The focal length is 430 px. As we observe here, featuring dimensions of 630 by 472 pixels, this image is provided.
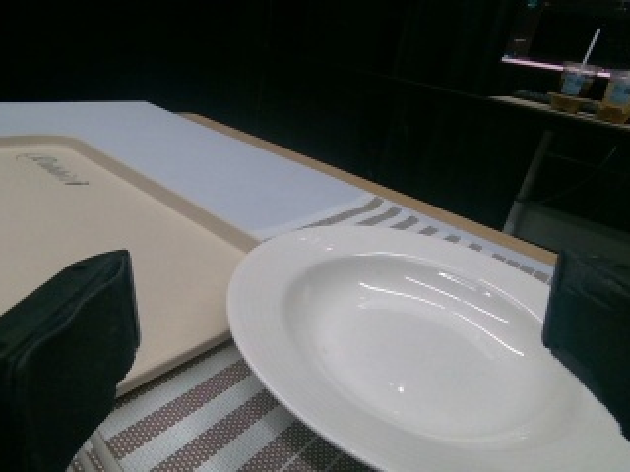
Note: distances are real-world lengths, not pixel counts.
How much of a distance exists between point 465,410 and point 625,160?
61.94 inches

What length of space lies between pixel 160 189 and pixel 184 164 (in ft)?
0.389

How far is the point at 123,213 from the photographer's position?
13.47 inches

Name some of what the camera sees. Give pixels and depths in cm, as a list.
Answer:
- white plate (416,335): 25.5 cm

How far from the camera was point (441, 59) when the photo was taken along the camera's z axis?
1.708 metres

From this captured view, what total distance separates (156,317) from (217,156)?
0.337m

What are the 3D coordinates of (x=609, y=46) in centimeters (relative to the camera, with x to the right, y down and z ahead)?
(93.8, -60.7, 138.8)

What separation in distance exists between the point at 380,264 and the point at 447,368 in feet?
0.282

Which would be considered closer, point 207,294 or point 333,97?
point 207,294

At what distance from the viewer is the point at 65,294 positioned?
0.222ft

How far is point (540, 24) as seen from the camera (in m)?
1.496

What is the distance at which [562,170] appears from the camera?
1550mm

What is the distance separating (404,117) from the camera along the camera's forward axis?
192.5 centimetres

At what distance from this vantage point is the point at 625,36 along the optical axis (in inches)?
53.44

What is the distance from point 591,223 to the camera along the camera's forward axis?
4.901 feet

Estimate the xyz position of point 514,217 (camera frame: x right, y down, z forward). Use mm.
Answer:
(761, -72, 1655)

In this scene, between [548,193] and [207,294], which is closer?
[207,294]

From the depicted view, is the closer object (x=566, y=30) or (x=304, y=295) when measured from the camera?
(x=304, y=295)
